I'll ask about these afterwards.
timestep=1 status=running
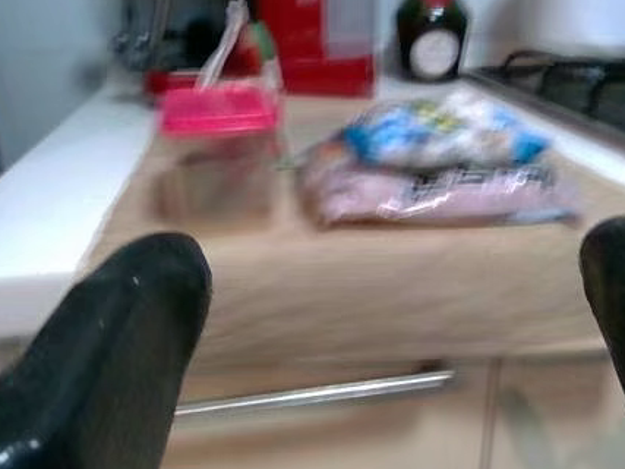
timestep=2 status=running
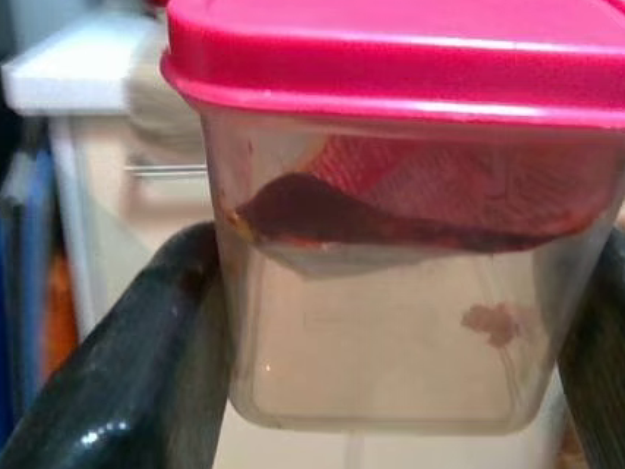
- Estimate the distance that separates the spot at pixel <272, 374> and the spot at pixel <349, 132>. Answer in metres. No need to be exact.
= 0.05
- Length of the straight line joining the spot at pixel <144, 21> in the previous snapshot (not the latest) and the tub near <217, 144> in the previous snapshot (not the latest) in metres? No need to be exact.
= 0.42
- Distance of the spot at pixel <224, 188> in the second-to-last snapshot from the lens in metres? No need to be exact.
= 0.34
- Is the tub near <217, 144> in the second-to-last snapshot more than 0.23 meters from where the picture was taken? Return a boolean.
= true
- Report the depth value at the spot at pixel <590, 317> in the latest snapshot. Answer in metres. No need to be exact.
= 0.08
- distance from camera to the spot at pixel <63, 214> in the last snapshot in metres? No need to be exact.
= 0.57
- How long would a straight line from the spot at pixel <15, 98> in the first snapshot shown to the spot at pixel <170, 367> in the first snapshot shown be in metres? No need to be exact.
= 0.86
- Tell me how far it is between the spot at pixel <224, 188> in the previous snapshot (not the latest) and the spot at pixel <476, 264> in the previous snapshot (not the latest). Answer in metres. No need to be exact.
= 0.15
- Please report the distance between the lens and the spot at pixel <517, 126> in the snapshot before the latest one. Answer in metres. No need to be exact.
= 0.36
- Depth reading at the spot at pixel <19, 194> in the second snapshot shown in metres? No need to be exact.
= 0.50
